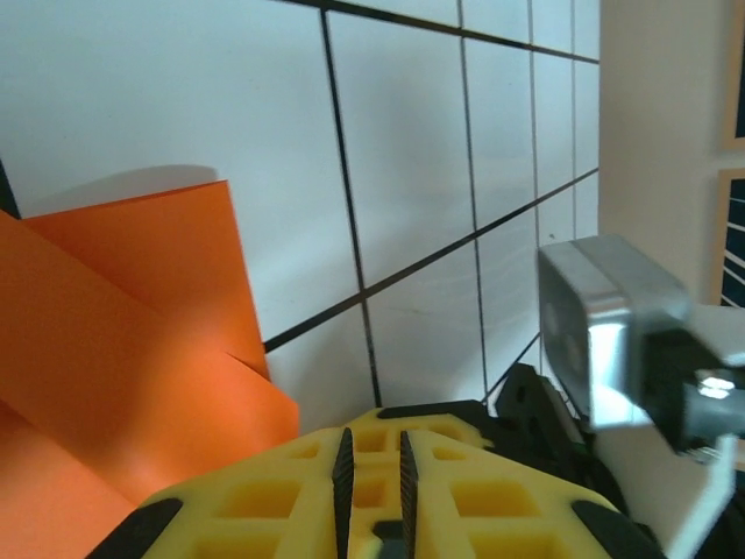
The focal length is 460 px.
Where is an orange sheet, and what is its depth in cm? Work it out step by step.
Position in the image: (137, 396)
Opposite edges: (63, 446), (155, 313)
Size in pixels = sqrt((155 - 63)^2 + (446 - 313)^2) = 162 px
Actual size: about 3.3 cm
Distance from the camera = focal length * actual size / size in pixels = 460 * 3.3 / 162 = 9.4 cm
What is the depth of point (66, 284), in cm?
9.3
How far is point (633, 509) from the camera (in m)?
0.134
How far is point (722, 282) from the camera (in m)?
0.507
